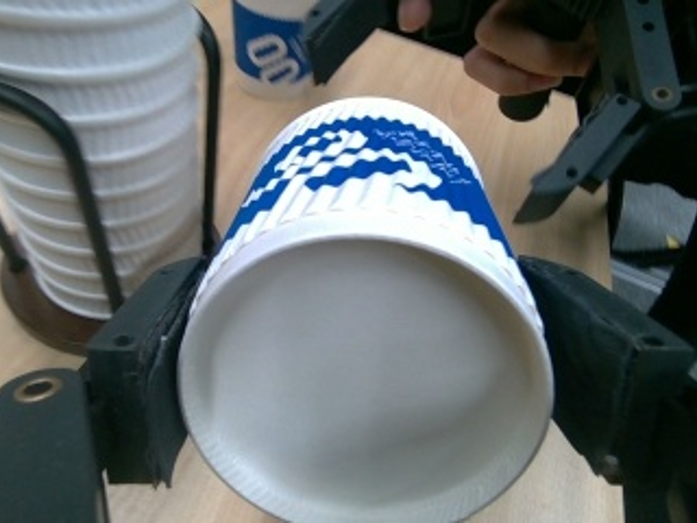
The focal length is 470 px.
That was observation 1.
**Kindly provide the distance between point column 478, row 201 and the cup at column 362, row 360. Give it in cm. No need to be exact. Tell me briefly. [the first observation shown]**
Roughly 3cm in a straight line.

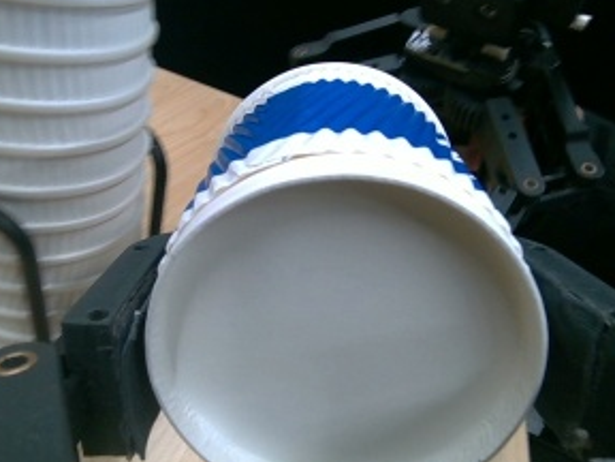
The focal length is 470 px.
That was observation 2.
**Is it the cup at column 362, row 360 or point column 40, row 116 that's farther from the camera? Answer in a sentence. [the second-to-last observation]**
I'd go with point column 40, row 116.

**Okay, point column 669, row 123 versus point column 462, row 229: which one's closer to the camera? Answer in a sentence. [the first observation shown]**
Point column 462, row 229 sits closer.

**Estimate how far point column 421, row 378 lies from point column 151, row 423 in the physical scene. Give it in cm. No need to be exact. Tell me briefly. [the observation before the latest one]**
About 4cm apart.

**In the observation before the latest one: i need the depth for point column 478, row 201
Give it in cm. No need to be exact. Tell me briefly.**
About 8cm.

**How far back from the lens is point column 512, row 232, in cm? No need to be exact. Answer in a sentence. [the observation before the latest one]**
The camera is 34cm from point column 512, row 232.

